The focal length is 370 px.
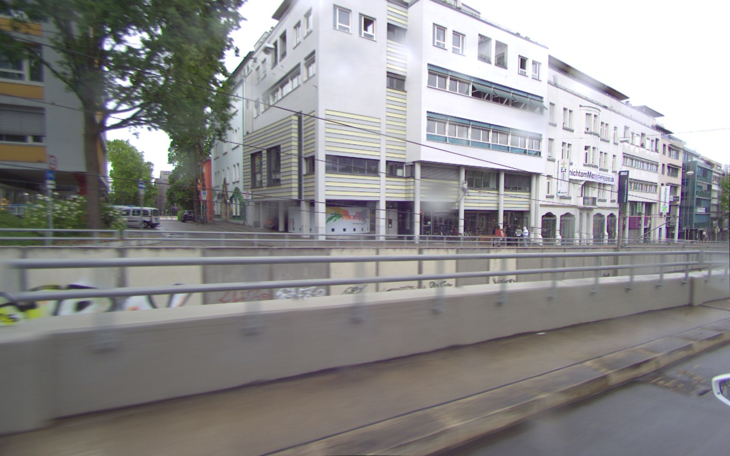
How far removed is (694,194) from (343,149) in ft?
281

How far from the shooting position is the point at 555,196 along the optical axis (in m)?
38.7

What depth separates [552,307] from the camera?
5145 mm

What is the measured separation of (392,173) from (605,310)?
23.7 m

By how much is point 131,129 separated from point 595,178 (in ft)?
148

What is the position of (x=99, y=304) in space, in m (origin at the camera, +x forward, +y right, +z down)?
(9.55, -6.86, 1.80)

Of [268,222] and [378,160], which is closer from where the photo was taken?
[378,160]

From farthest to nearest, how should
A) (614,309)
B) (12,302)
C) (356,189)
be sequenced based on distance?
(356,189), (12,302), (614,309)

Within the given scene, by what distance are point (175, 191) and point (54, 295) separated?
2571 inches

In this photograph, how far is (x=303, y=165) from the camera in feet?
89.3

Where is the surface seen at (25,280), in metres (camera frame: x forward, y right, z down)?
(8.83, -8.07, 1.13)

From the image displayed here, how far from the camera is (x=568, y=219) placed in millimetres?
41404

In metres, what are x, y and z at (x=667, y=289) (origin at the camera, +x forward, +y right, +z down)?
(6.91, 5.53, 1.05)

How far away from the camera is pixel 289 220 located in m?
30.2

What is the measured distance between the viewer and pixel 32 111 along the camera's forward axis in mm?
21143

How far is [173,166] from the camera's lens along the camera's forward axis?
7302 centimetres

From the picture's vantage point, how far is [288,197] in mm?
31788

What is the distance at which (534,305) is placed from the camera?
16.3ft

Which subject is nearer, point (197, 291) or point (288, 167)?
point (197, 291)

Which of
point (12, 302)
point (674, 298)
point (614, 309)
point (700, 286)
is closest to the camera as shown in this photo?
point (614, 309)

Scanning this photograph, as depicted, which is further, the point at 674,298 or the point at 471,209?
the point at 471,209

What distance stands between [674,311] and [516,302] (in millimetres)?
4001

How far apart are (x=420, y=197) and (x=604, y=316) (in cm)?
2380
